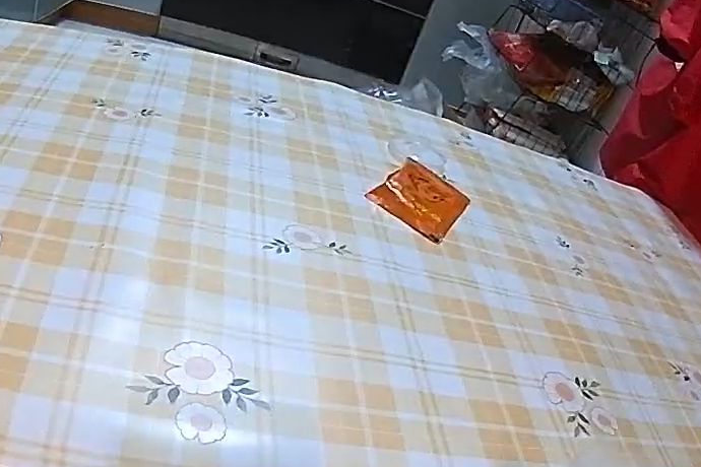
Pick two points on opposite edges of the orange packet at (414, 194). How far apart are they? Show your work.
True size ≈ 7.6 cm
Edges: (387, 176), (454, 222)
Size in the image = √((454 - 387)² + (222 - 176)²) = 81 px
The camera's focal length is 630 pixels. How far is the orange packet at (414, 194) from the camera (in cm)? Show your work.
Depth = focal length × true size / size in the image = 630 × 7.6 / 81 = 59.1 cm
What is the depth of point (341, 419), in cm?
34.6
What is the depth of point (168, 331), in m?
0.359
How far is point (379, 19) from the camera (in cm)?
201.7
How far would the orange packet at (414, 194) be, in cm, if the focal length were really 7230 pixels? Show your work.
Depth = focal length × true size / size in the image = 7230 × 7.6 / 81 = 678.4 cm
